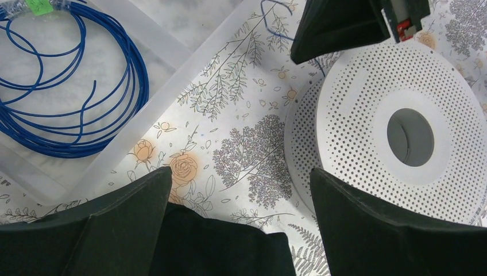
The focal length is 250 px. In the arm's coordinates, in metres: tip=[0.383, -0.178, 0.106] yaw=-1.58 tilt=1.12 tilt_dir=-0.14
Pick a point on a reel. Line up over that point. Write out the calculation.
Reel: pixel (402, 126)
Spot straight below the gripper: (218, 182)
Offset right in the image ~ 0.181 m
Offset up in the image ~ 0.055 m
Image right, in the arm's axes = (cos(yaw), sin(yaw)) = (cos(-1.58), sin(-1.58)) = (-0.009, -1.000)
Image up, in the arm's axes = (-sin(yaw), cos(yaw)) = (1.000, -0.009)
Move = offset right * image right + offset up * image up = 0.181 * (-0.009, -1.000) + 0.055 * (1.000, -0.009) = (0.053, -0.181) m
Goal = tip + move = (0.383, -0.178) + (0.053, -0.181) = (0.436, -0.359) m
Length of the move = sqrt(0.053**2 + (-0.181)**2) = 0.189 m
Lined up before moving (within 0.02 m)? 0.189 >= 0.02, so no
